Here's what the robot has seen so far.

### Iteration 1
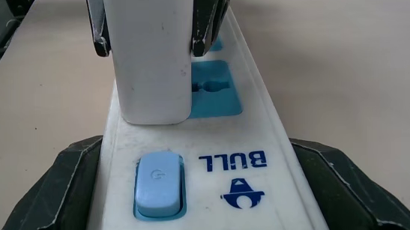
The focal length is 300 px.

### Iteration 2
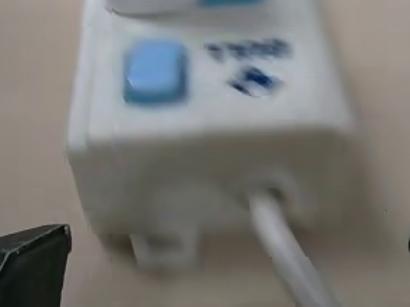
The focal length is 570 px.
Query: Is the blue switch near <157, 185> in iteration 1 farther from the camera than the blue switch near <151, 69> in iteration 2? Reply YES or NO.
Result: NO
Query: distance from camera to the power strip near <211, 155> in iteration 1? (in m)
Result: 0.081
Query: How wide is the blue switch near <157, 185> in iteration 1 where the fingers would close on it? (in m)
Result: 0.012
